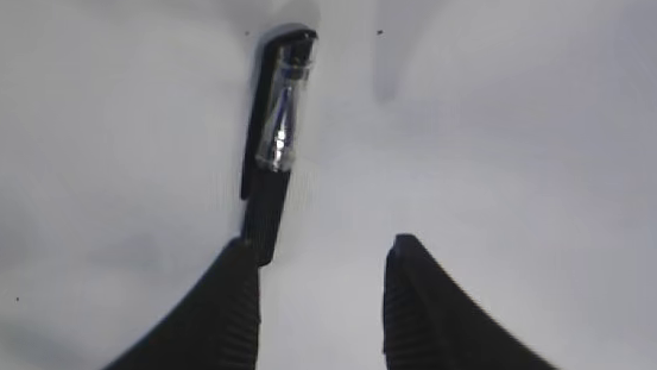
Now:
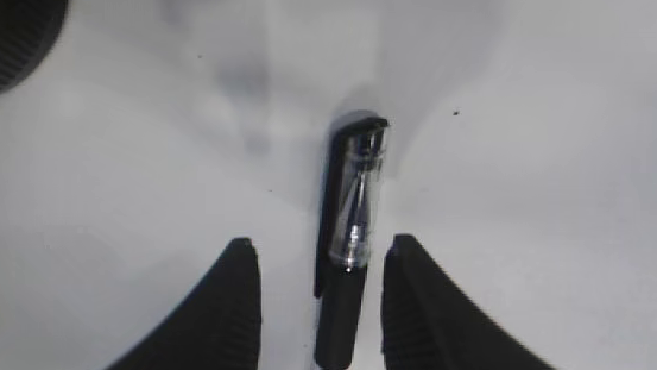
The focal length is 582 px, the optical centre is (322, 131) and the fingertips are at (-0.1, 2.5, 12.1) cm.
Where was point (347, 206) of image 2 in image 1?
[274, 112]
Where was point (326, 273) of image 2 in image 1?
[252, 176]
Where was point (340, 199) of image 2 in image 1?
[269, 104]
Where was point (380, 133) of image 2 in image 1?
[309, 44]
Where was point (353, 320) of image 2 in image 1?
[275, 219]
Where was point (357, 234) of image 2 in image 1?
[282, 140]
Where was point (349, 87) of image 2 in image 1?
out of view
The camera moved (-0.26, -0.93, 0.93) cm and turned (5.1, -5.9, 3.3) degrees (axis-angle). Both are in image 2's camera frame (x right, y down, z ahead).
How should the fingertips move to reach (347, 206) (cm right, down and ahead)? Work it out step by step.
Match in image 1: (274, 112)
Lens distortion: small
With the camera's turn undone = (274, 112) rotated by (-5.1, 5.9, -3.3) degrees = (335, 165)
Disparity in y = 165 - 206 = -41 px
Pixels from centre = 165 - 131 = 34 px
Depth = (focal length * move down - pixels from centre * move ahead) / disparity = (582 * (-0.93) - 34 * 0.93) / (-41) = (-541.26 - 31.62) / (-41) = -572.88 / (-41) = 14.0 cm
Right of the camera = (x - centre x) * depth / focal length = (347 - 322) * 14.0 / 582 = 0.6 cm
Down from the camera = (y - centre y) * depth / focal length = (206 - 131) * 14.0 / 582 = 1.8 cm
From the fingertips = (right, down, depth) - fingertips = (0.6, 1.8, 14.0) - (-0.1, 2.5, 12.1) = (0.7, -0.7, 1.9) cm
Between the fingers? no
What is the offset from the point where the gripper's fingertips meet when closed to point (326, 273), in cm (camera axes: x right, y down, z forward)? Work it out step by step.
Match in image 1: (252, 176)
Lens distortion: small
With the camera's turn undone = (252, 176) rotated by (-5.1, 5.9, -3.3) degrees = (316, 230)
Disparity in y = 230 - 273 = -43 px
Pixels from centre = 230 - 131 = 99 px
Depth = (focal length * move down - pixels from centre * move ahead) / disparity = (582 * (-0.93) - 99 * 0.93) / (-43) = (-541.26 - 92.07) / (-43) = -633.33 / (-43) = 14.7 cm
Right of the camera = (x - centre x) * depth / focal length = (326 - 322) * 14.7 / 582 = 0.1 cm
Down from the camera = (y - centre y) * depth / focal length = (273 - 131) * 14.7 / 582 = 3.6 cm
From the fingertips = (right, down, depth) - fingertips = (0.1, 3.6, 14.7) - (-0.1, 2.5, 12.1) = (0.2, 1.1, 2.6) cm
Between the fingers? no
